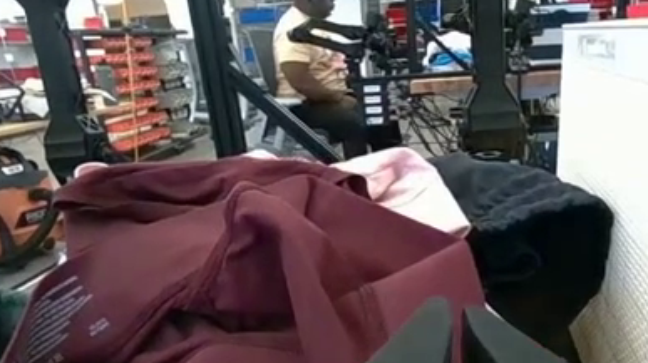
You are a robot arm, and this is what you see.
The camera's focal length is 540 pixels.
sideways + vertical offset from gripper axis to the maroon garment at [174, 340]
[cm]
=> It's 9.7 cm to the left and 5.0 cm down in the gripper's frame.
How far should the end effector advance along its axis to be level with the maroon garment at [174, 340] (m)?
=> 0.087 m ahead.
